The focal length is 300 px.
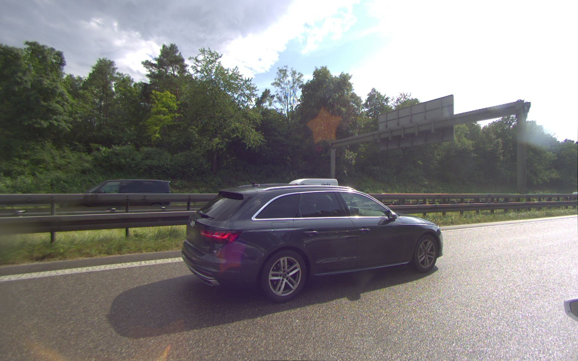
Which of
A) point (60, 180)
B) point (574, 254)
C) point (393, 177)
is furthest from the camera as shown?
point (393, 177)

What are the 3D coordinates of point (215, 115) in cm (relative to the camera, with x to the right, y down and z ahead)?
(-829, -707, 3243)

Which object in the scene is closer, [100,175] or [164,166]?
[100,175]

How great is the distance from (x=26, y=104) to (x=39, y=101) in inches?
38.2

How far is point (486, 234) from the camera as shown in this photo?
8848 millimetres

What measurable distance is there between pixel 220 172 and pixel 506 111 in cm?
2723

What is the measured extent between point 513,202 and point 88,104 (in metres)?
44.0

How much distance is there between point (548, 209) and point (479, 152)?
5295 cm

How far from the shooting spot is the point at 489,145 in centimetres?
6176

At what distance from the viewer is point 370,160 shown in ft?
167

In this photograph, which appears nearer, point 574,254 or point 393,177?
point 574,254

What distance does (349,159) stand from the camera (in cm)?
4724

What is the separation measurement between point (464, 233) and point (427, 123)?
17.1 m

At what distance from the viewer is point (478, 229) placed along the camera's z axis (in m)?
9.70

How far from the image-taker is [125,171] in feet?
96.2

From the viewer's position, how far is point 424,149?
5379 centimetres

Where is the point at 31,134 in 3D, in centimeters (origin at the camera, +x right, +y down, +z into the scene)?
(-2931, -522, 3342)

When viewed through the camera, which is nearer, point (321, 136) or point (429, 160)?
point (321, 136)

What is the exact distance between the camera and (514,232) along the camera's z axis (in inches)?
361

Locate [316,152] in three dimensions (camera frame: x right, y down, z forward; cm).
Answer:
(386, -432, 4440)

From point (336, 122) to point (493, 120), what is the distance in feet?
185

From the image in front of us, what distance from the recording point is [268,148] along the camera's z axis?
3971 cm

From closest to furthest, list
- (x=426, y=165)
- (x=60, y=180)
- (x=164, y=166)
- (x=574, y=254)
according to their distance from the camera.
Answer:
(x=574, y=254) < (x=60, y=180) < (x=164, y=166) < (x=426, y=165)
